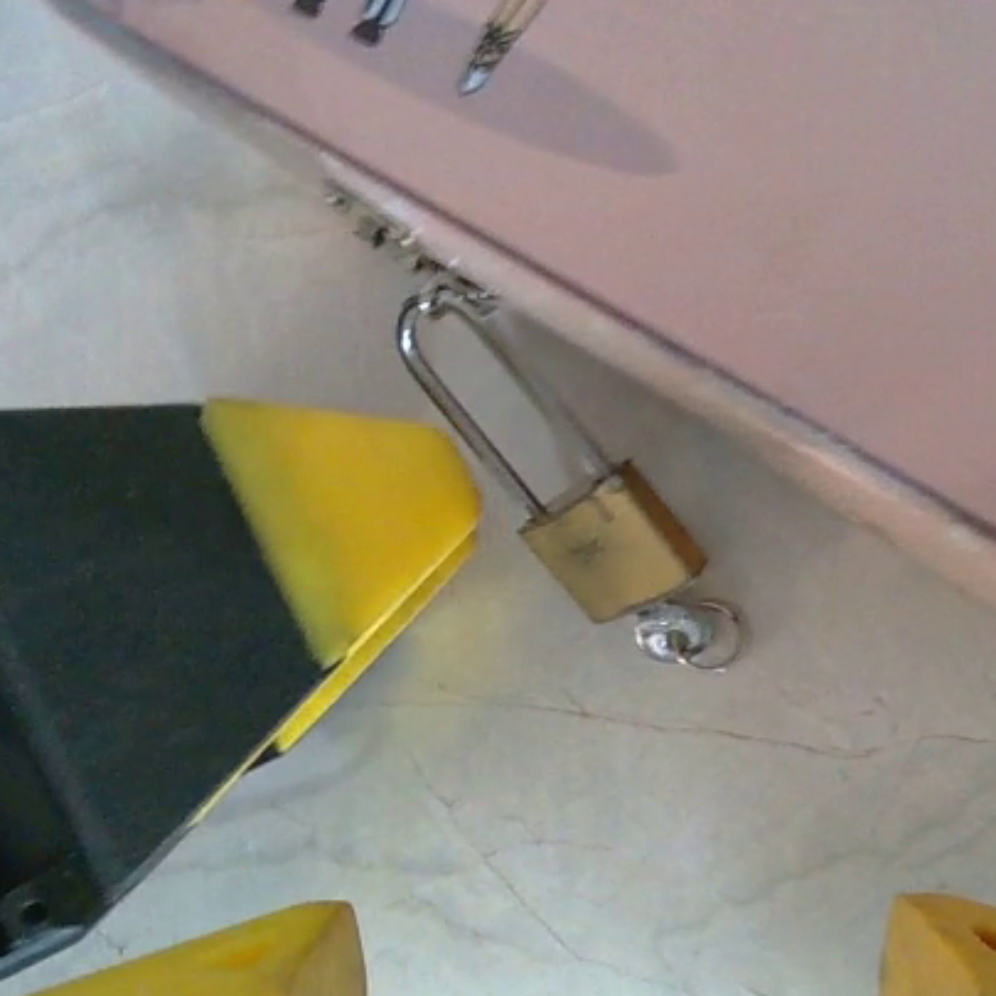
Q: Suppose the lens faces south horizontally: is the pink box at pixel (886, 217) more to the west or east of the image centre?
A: west
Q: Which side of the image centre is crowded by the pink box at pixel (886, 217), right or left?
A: right
